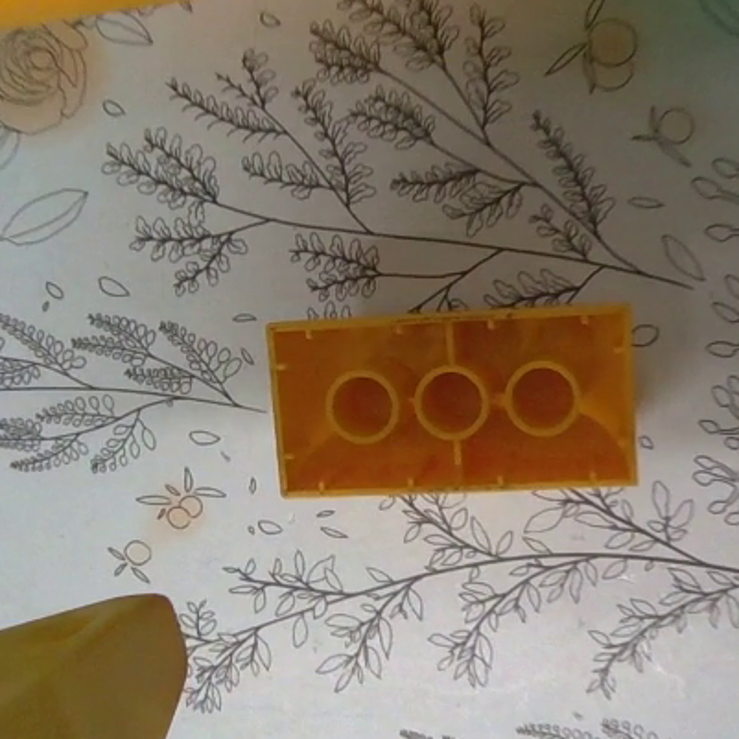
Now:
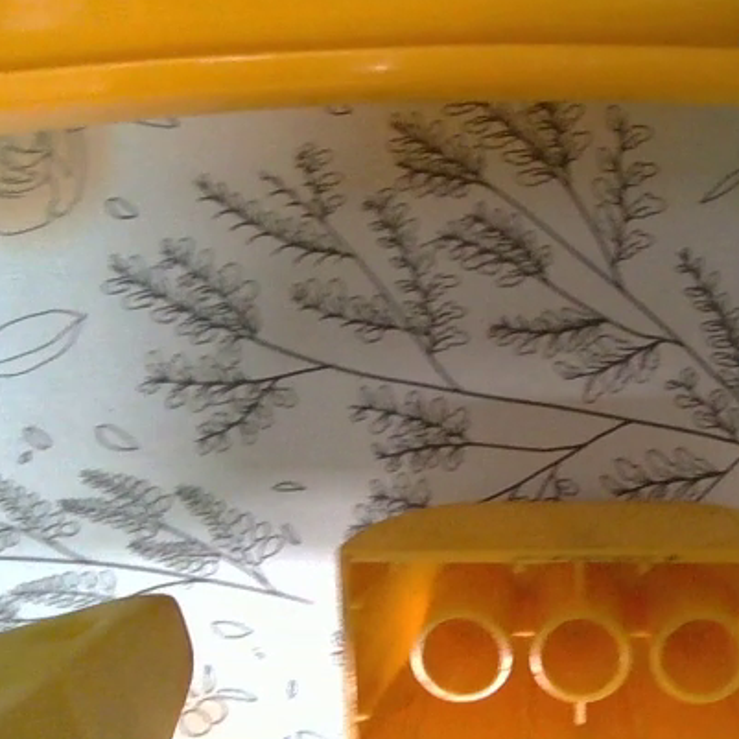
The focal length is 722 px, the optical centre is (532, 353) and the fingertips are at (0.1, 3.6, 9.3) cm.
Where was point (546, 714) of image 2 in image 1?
[431, 453]
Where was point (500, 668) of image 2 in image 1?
[391, 413]
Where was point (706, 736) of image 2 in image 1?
[551, 461]
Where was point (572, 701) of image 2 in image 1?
[449, 439]
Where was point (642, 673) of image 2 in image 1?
[499, 413]
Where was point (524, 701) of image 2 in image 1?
[413, 443]
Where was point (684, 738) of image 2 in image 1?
[534, 463]
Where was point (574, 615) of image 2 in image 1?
[444, 368]
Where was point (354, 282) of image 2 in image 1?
[288, 153]
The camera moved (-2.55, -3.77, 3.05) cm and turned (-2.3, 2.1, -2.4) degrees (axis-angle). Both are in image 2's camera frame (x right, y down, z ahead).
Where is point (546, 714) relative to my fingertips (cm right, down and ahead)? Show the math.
In image 1: (431, 453)
Lens distortion: small
With the camera's turn undone = (431, 453) rotated by (2.3, -2.1, 2.4) degrees = (401, 419)
Parallax in y = 419 - 714 = -295 px
Pixels from centre = 419 - 353 = 66 px
Depth = (focal length * move down - pixels from centre * move ahead) / parallax = (722 * (-3.77) - 66 * 3.05) / (-295) = (-2721.94 - 201.3) / (-295) = -2923.24 / (-295) = 9.9 cm
Right of the camera = (x - centre x) * depth / focal length = (546 - 532) * 9.9 / 722 = 0.2 cm
Down from the camera = (y - centre y) * depth / focal length = (714 - 353) * 9.9 / 722 = 5.0 cm
Offset = (right, down, depth) - fingertips = (0.2, 5.0, 9.9) - (0.1, 3.6, 9.3) = (0.1, 1.4, 0.6) cm
Between the fingers? maybe
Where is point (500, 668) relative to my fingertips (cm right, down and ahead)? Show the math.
In image 1: (391, 413)
Lens distortion: small
With the camera's turn undone = (391, 413) rotated by (2.3, -2.1, 2.4) degrees = (362, 378)
Parallax in y = 378 - 668 = -290 px
Pixels from centre = 378 - 353 = 25 px
Depth = (focal length * move down - pixels from centre * move ahead) / parallax = (722 * (-3.77) - 25 * 3.05) / (-290) = (-2721.94 - 76.25) / (-290) = -2798.19 / (-290) = 9.6 cm
Right of the camera = (x - centre x) * depth / focal length = (500 - 532) * 9.6 / 722 = -0.4 cm
Down from the camera = (y - centre y) * depth / focal length = (668 - 353) * 9.6 / 722 = 4.2 cm
Offset = (right, down, depth) - fingertips = (-0.4, 4.2, 9.6) - (0.1, 3.6, 9.3) = (-0.5, 0.6, 0.3) cm
Between the fingers? yes
